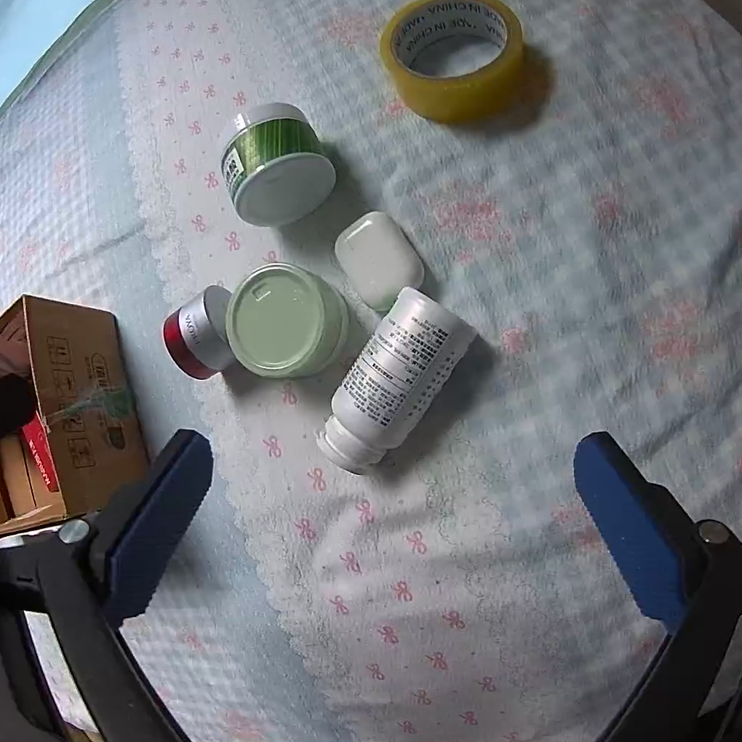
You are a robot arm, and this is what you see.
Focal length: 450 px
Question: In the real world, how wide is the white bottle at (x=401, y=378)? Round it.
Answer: about 5 centimeters

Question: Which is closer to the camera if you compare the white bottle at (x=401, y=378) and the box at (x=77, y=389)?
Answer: the white bottle

